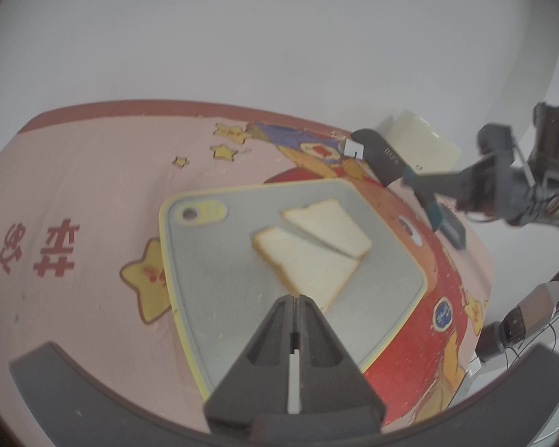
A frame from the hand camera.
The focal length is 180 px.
Farther one, the surface at (148, 100) or the surface at (143, 309)? Answer: the surface at (148, 100)
Camera-to-surface at (388, 254) range? Answer: 19 centimeters
Kindly provide the distance between the cutting board @ (220, 287) and the surface at (185, 267). Answer: 3 centimeters
Quick one: how much further out is the surface at (365, 229) than the surface at (185, 267)? Answer: 9 centimeters
Estimate, in the real 3D scene, the distance from the surface at (216, 245) to the surface at (388, 254). Answer: 19 centimeters
20 centimeters: is the cutting board @ (220, 287) farther than that from the camera? (yes/no) Answer: no
